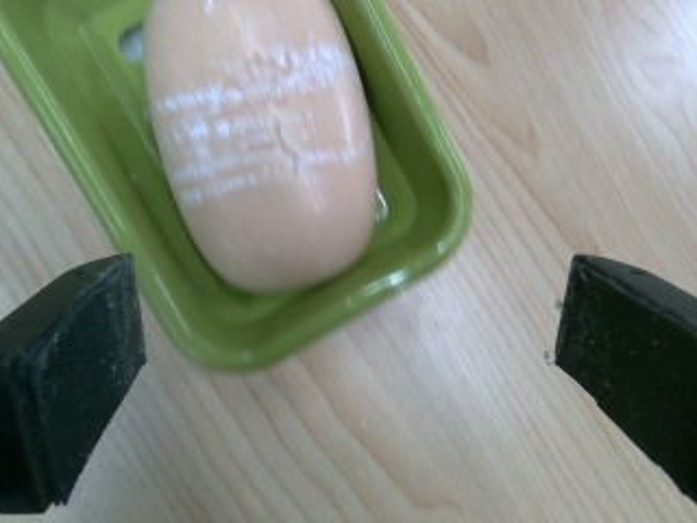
Of the green dish at pixel (x=428, y=205) and the peach-coloured oval soap bar at pixel (x=266, y=140), the one nearer the lens is the peach-coloured oval soap bar.
The estimated distance from point (x=517, y=103) to the green dish at pixel (x=428, y=205) is 6.0 cm.
Between point (x=75, y=101) and point (x=238, y=386), the more distant from the lens is point (x=238, y=386).
Along the camera's viewing axis, point (x=177, y=476) is 15.7 cm out.
The range from the camera to point (x=351, y=157) is 12.5 cm.
The range from the camera to point (x=286, y=384) is 16.2 cm.
